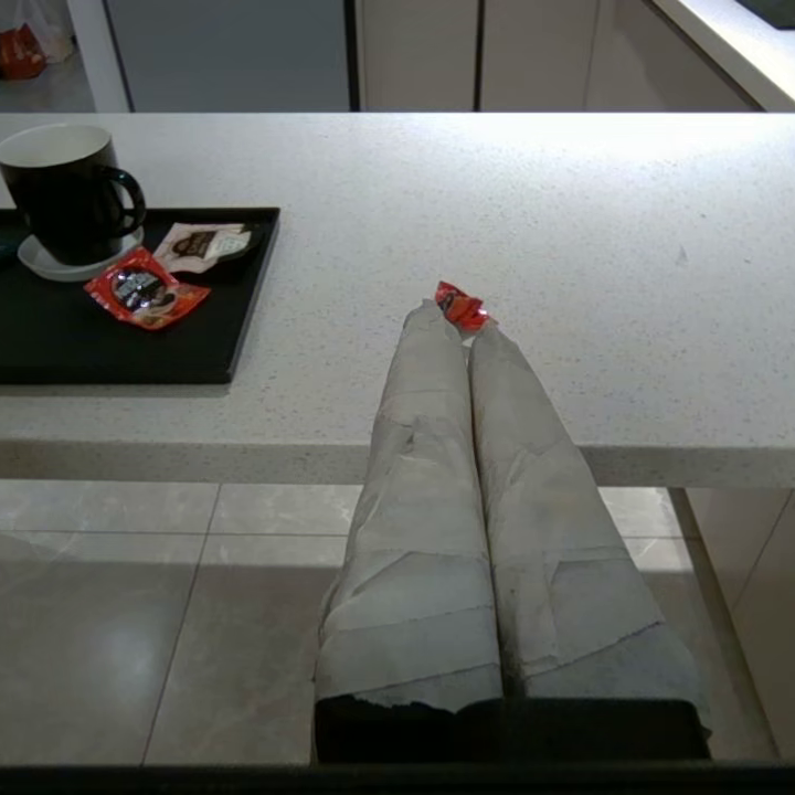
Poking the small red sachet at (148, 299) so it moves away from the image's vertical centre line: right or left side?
Right
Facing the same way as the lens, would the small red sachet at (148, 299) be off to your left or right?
Left
